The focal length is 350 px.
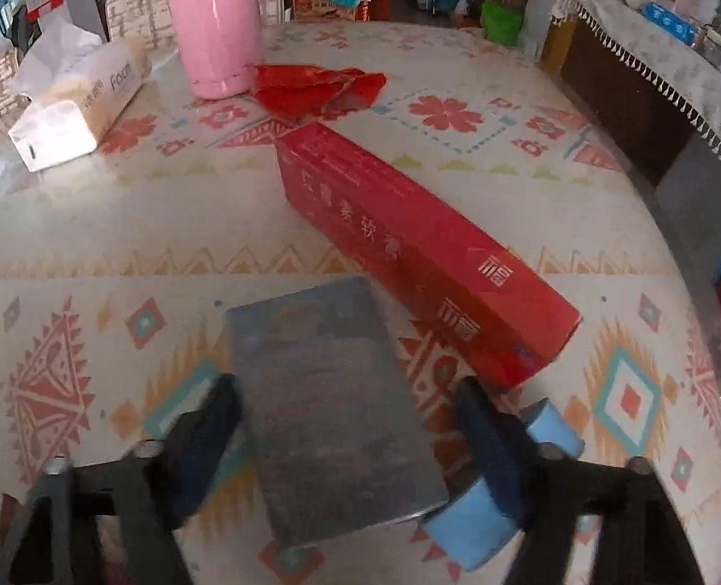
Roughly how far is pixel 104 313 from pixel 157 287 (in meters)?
0.032

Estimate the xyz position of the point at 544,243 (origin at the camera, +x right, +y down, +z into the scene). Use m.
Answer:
(0.096, -0.025, 0.162)

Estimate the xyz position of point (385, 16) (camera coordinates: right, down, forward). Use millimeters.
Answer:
(240, -2317, 2230)

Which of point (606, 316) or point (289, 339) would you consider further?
point (606, 316)

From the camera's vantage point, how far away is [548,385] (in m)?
0.125

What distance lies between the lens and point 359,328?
0.402ft

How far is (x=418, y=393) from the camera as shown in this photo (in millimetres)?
124

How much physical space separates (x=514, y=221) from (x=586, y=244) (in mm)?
47

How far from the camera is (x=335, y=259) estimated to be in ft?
0.501

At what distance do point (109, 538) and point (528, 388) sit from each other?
7.17 inches

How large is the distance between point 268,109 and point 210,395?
0.203 m

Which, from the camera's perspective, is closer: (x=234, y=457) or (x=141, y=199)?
(x=234, y=457)

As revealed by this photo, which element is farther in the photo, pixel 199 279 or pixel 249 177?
pixel 249 177

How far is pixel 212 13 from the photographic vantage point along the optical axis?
16.2cm

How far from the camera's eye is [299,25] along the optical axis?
1.083 feet

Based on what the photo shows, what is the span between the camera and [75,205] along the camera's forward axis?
0.565ft

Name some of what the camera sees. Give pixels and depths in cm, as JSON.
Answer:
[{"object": "pink flask", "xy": [212, 5], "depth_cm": 15.8}, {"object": "long red box", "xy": [421, 259], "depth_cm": 11.0}, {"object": "blue roll", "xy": [477, 524], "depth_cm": 8.5}, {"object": "crumpled red wrapper", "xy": [319, 90], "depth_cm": 20.3}, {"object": "grey flat packet", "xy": [331, 406], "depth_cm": 10.5}, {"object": "tissue pack", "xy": [77, 107], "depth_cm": 16.1}]

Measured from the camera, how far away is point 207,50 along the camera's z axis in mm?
187
